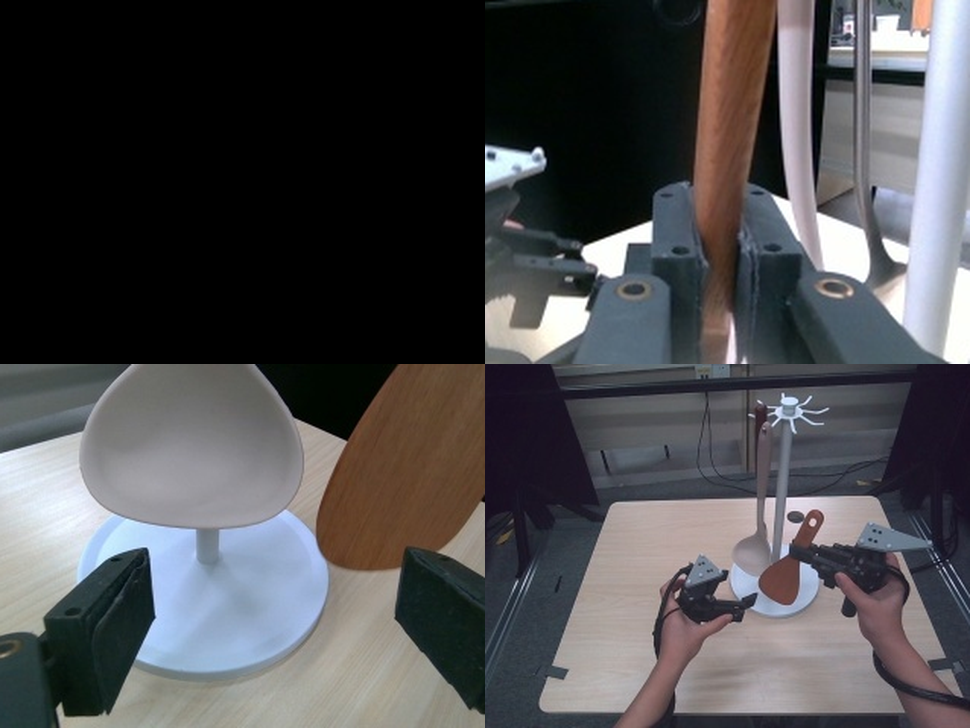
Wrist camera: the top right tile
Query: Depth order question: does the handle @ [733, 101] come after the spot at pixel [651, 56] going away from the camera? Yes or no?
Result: No
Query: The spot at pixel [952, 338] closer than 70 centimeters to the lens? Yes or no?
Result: Yes
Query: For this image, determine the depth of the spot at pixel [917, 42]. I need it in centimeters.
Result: 160.6 centimeters
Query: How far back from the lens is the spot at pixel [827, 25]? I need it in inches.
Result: 52.5 inches
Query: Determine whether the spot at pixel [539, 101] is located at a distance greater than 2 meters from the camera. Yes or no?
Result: No
